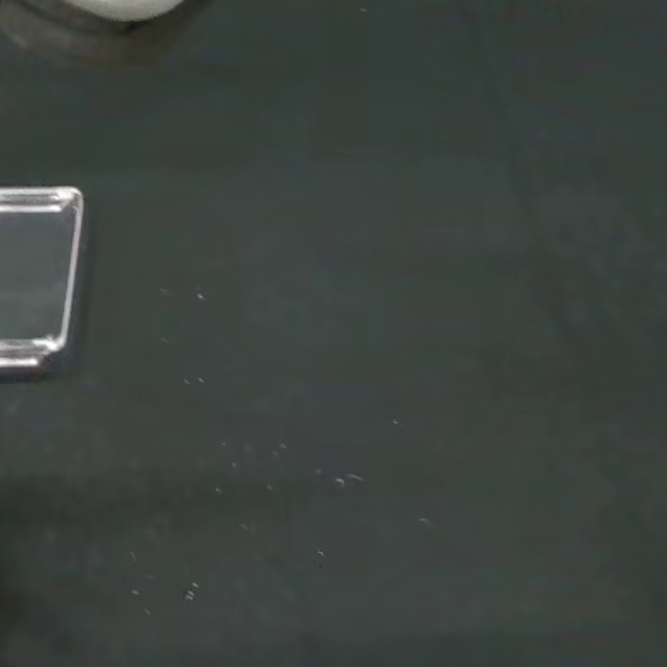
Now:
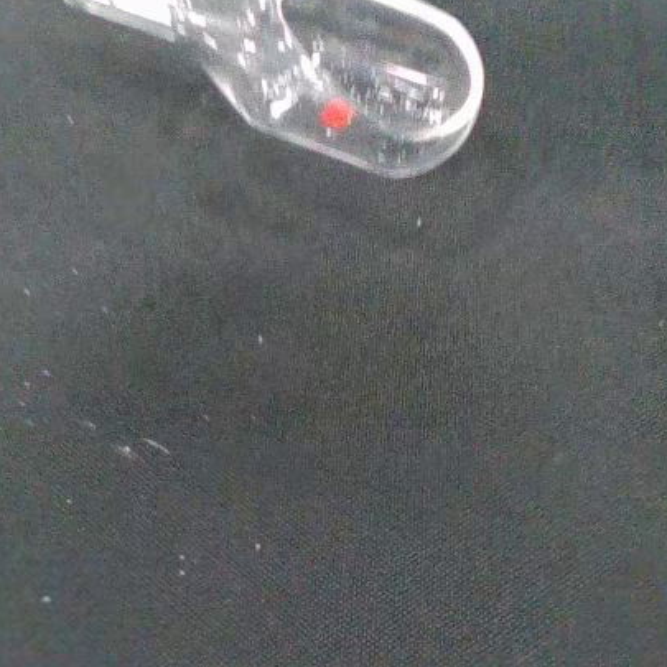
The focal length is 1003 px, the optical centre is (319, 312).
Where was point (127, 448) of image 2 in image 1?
[341, 477]
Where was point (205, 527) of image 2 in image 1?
[395, 511]
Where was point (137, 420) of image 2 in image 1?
[342, 462]
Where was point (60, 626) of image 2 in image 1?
[331, 565]
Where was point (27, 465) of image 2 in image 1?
[287, 489]
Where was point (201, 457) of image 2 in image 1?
[383, 477]
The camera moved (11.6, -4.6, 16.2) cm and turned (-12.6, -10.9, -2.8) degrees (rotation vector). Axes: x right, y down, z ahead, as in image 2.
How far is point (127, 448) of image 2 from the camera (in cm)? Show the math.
In image 1: (341, 477)
Lens distortion: small
Without the rotation = (341, 477) rotated by (12.6, 10.9, 2.8) degrees = (531, 261)
Shift in x = 531 - 127 = 404 px
Pixels from centre = 531 - 319 = 212 px
Depth = (focal length · move right - pixels from centre · move ahead) / shift = (1003 · 11.6 - 212 · 16.2) / 404 = (11634.8 - 3434.4) / 404 = 8200.4 / 404 = 20.3 cm
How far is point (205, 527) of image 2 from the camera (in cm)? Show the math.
In image 1: (395, 511)
Lens distortion: small
Without the rotation = (395, 511) rotated by (12.6, 10.9, 2.8) degrees = (585, 298)
Shift in x = 585 - 205 = 380 px
Pixels from centre = 585 - 319 = 266 px
Depth = (focal length · move right - pixels from centre · move ahead) / shift = (1003 · 11.6 - 266 · 16.2) / 380 = (11634.8 - 4309.2) / 380 = 7325.6 / 380 = 19.3 cm
